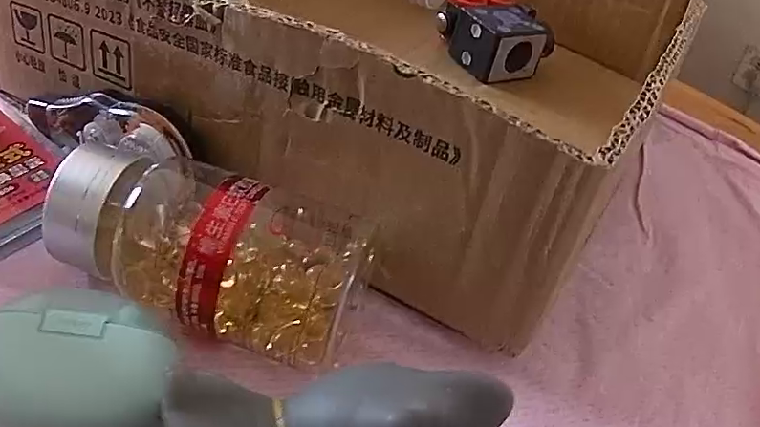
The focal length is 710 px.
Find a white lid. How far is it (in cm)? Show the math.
Pixel: (87, 174)
Edges: (70, 263), (105, 146)
Apparent span = √((105 - 70)² + (263 - 146)²) = 122 px
True span ≈ 3.6 cm
Distance from the camera = focal length · true span / apparent span = 710 · 3.6 / 122 = 21.0 cm
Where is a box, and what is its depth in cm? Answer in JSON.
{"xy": [331, 92], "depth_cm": 18.9}
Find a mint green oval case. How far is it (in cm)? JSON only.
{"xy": [65, 373], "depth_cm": 16.9}
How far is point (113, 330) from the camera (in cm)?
18.0
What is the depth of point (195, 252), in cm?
18.2
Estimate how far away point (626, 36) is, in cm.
34.9
